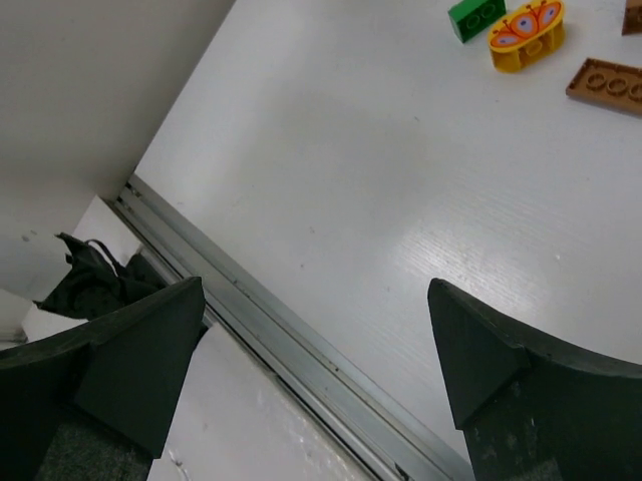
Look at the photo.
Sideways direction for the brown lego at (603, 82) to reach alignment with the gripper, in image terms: left.
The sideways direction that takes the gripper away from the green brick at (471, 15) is left.
